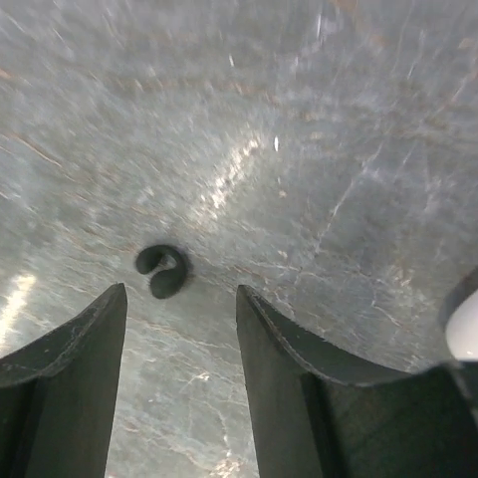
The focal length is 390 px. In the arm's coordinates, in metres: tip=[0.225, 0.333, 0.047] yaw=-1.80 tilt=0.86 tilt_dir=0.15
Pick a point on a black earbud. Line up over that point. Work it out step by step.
Black earbud: pixel (166, 283)
Going straight down, the gripper lands at: (214, 277)
Offset right in the picture: about -0.021 m
Offset up in the picture: about -0.003 m
Picture right, in the arm's axes = (cos(yaw), sin(yaw)) = (cos(-1.80), sin(-1.80)) = (-0.227, -0.974)
Picture up, in the arm's axes = (-sin(yaw), cos(yaw)) = (0.974, -0.227)
Move = offset right * picture right + offset up * picture up = -0.021 * (-0.227, -0.974) + (-0.003) * (0.974, -0.227) = (0.002, 0.021) m
Goal = tip + move = (0.225, 0.333) + (0.002, 0.021) = (0.227, 0.354) m
Distance to move = sqrt(0.002^2 + 0.021^2) = 0.021 m
Lined up before moving (within 0.02 m)? 0.021 >= 0.02, so no
